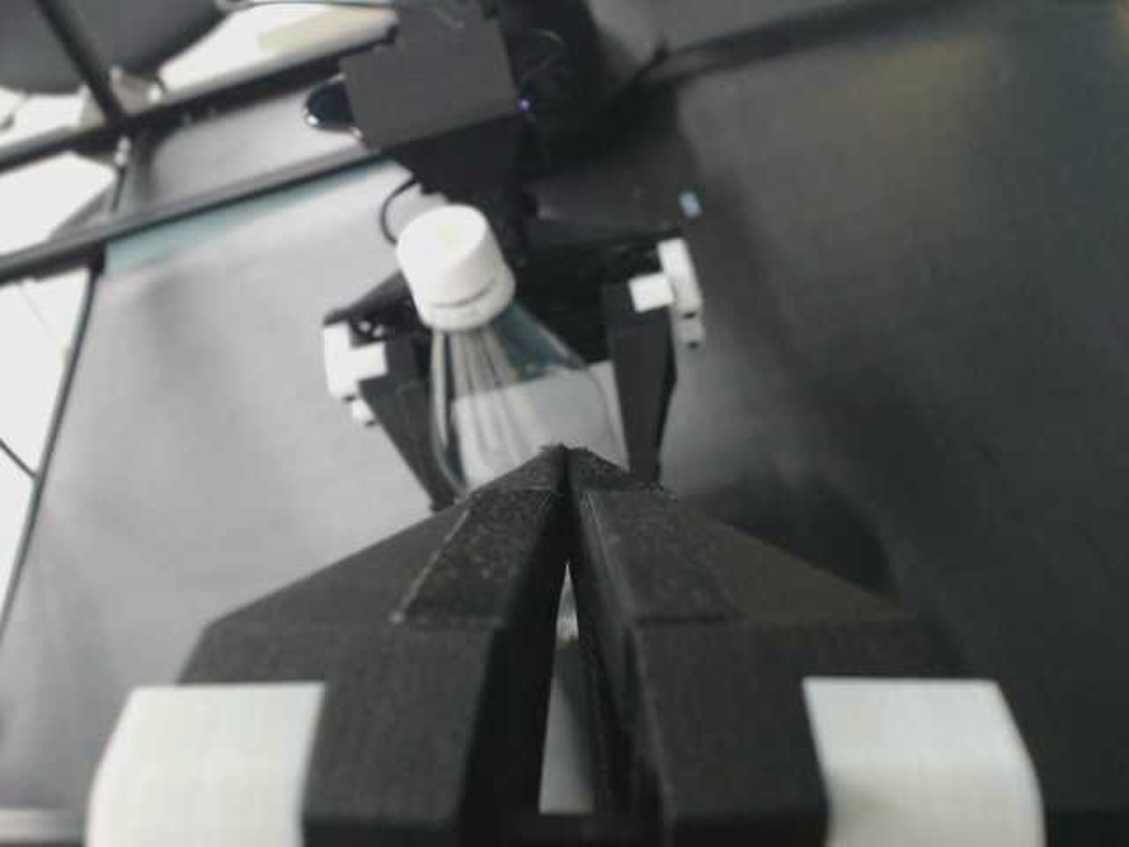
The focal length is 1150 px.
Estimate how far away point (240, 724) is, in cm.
7.9
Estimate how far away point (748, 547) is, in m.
0.108
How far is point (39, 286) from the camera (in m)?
0.792
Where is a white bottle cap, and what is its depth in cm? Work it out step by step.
Location: (448, 254)
Endpoints: (433, 211), (478, 326)
Apparent size = sqrt((478 - 433)**2 + (326 - 211)**2) = 123 px
True size ~ 4.2 cm
Distance = focal length * true size / apparent size = 1150 * 4.2 / 123 = 39.3 cm
